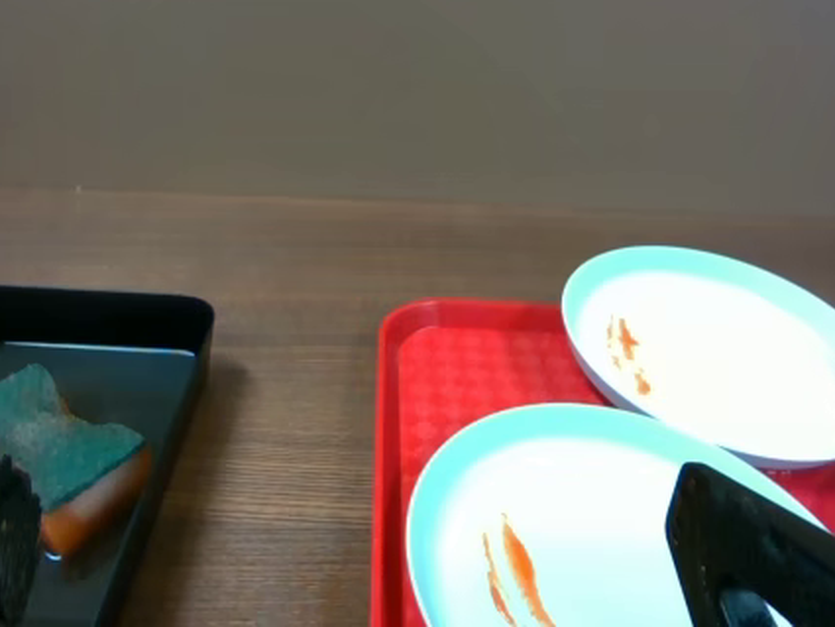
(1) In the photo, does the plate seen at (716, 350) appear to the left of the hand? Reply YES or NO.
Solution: NO
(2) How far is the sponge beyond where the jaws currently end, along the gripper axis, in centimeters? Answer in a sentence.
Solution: The sponge lies ahead of the gripper tips, along the gripper axis, by 14.2 centimeters.
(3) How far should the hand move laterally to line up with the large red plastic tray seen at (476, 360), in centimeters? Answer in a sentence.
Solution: With respect to the gripper tips, the lateral displacement of the large red plastic tray is 7.7 centimeters right.
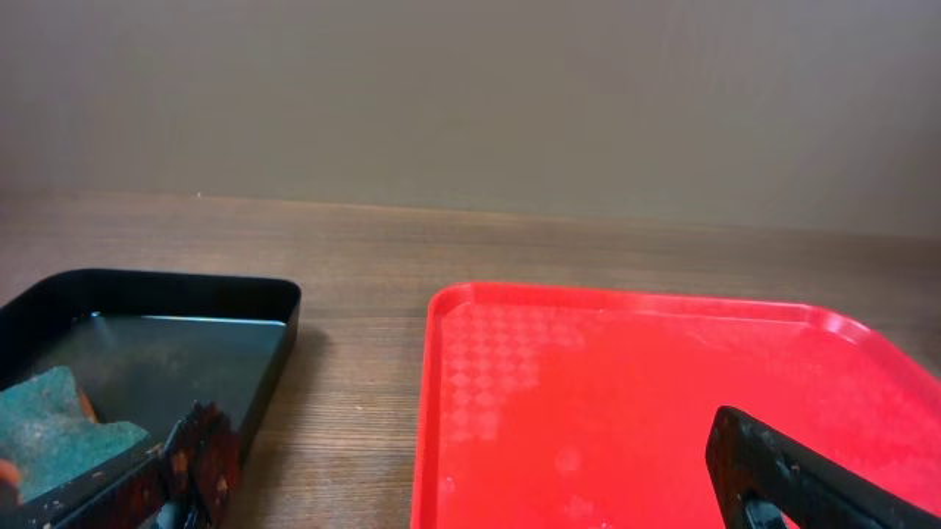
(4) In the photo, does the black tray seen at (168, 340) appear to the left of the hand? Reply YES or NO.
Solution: YES
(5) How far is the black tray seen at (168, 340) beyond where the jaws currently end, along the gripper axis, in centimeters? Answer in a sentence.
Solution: The black tray seen at (168, 340) lies ahead of the gripper tips, along the gripper axis, by 21.9 centimeters.
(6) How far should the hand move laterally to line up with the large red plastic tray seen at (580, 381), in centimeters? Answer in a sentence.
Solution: With respect to the gripper tips, the lateral displacement of the large red plastic tray seen at (580, 381) is 8.2 centimeters right.
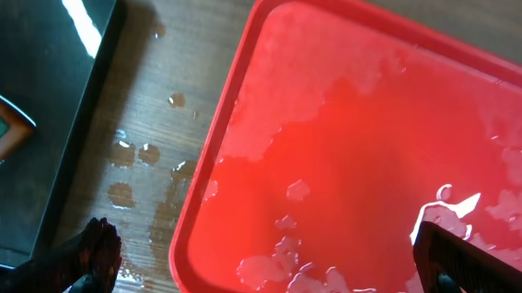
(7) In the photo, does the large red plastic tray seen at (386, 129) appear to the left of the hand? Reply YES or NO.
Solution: NO
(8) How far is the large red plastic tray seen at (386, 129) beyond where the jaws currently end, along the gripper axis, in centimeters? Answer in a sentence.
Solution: The large red plastic tray seen at (386, 129) lies ahead of the gripper tips, along the gripper axis, by 18.7 centimeters.
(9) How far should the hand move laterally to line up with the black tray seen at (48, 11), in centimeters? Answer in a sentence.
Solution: With respect to the gripper tips, the lateral displacement of the black tray seen at (48, 11) is 18.6 centimeters left.
